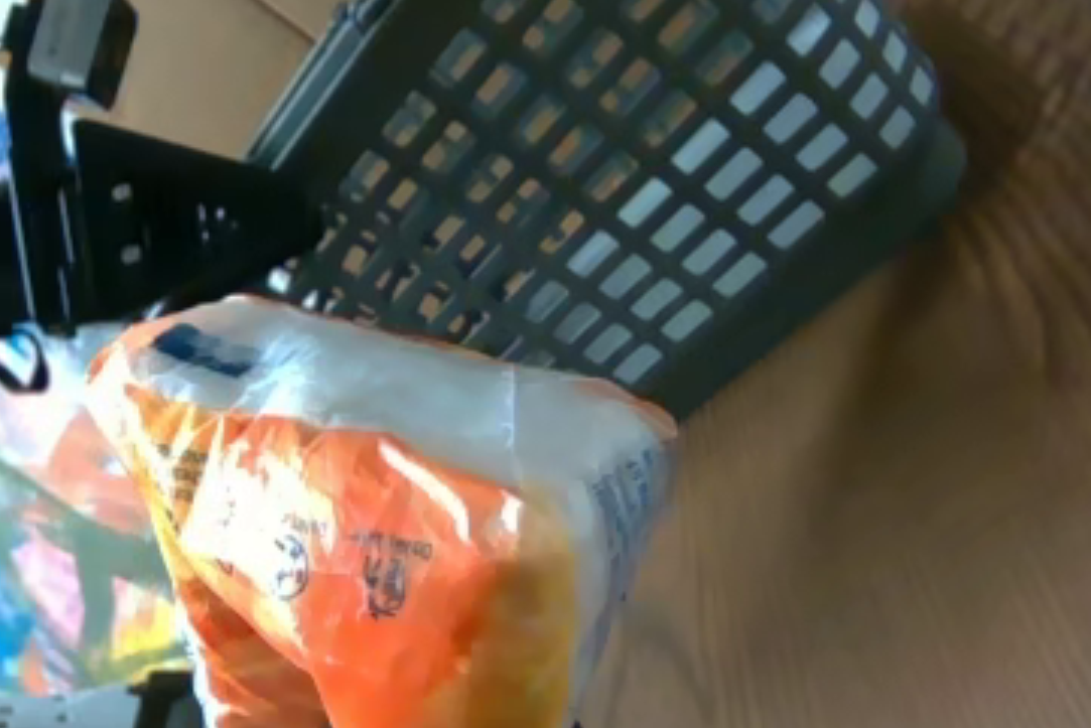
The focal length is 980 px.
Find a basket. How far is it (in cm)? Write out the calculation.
Pixel: (621, 143)
Edges: (331, 32), (940, 208)
Span in the image = √((940 - 331)² + (208 - 32)²) = 634 px
True span ≈ 30.4 cm
Distance from the camera = focal length × true span / span in the image = 980 × 30.4 / 634 = 47.0 cm
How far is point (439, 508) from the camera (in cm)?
7.2
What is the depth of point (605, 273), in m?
0.495
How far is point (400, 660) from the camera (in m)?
0.072
